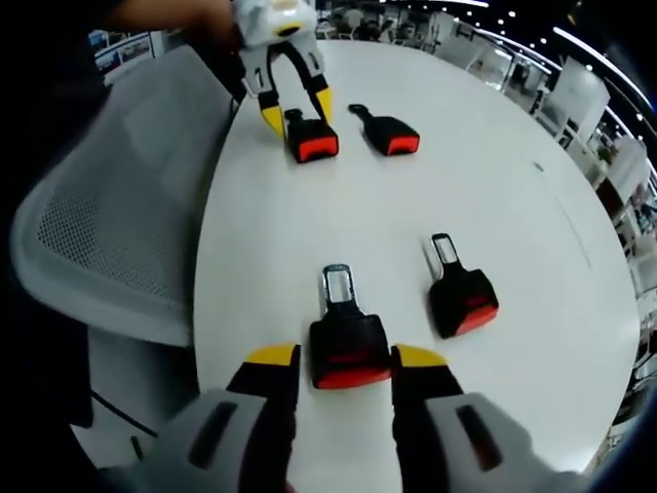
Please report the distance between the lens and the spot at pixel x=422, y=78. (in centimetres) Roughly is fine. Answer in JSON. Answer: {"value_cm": 47}
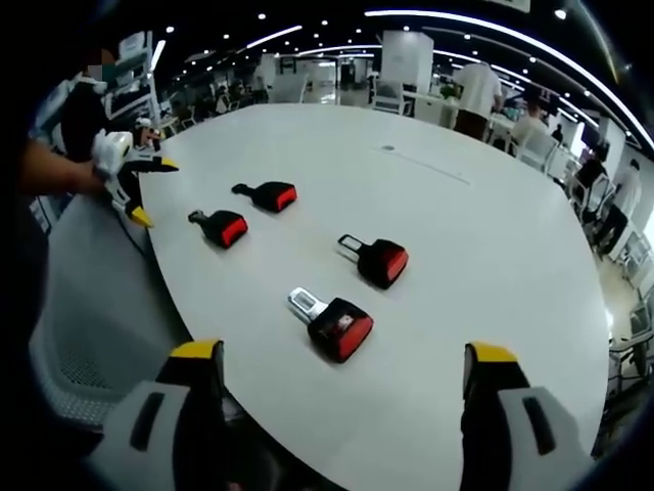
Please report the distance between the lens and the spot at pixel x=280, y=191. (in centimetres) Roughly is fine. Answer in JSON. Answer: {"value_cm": 33}
